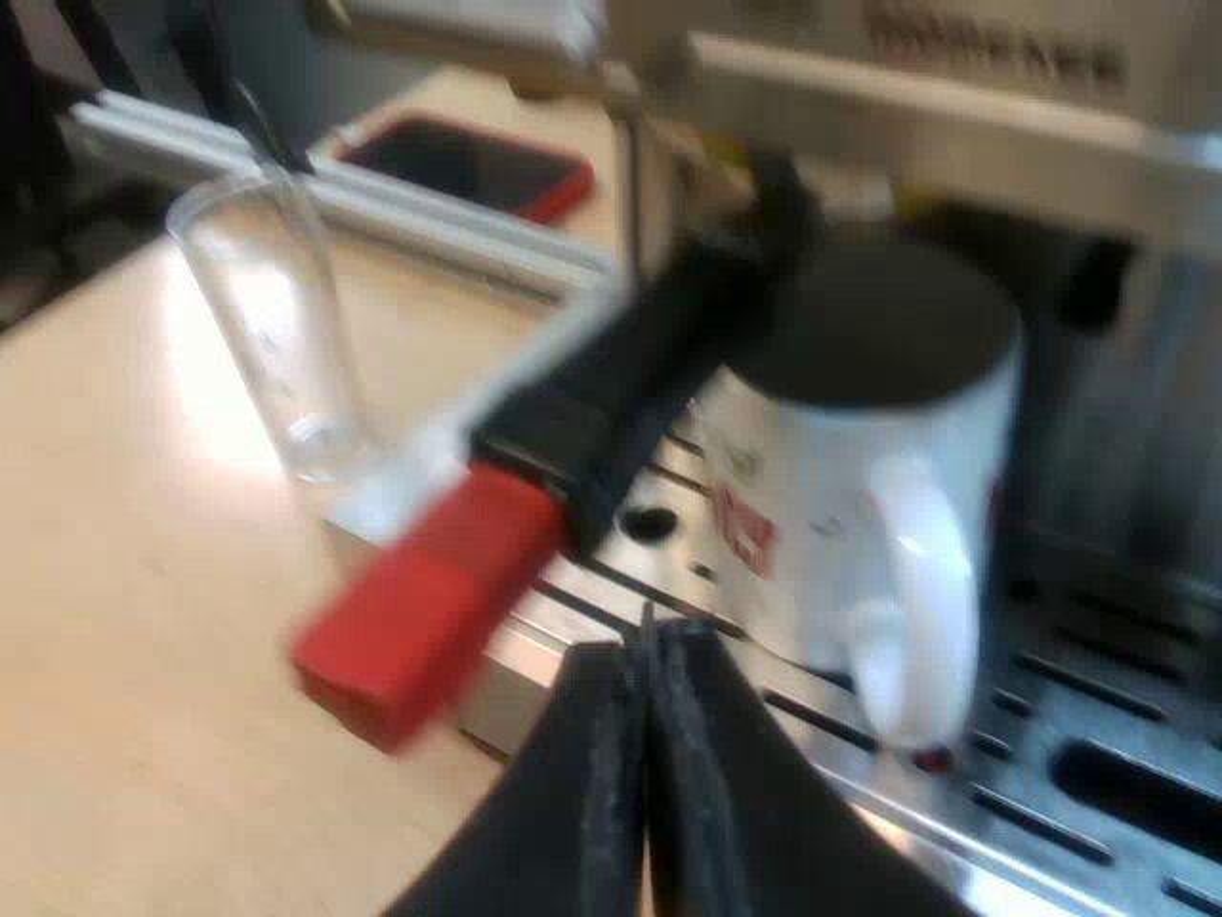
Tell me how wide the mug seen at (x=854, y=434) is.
0.080 m

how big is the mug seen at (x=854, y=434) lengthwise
0.117 m

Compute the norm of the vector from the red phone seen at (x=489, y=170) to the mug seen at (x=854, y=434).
0.436 m

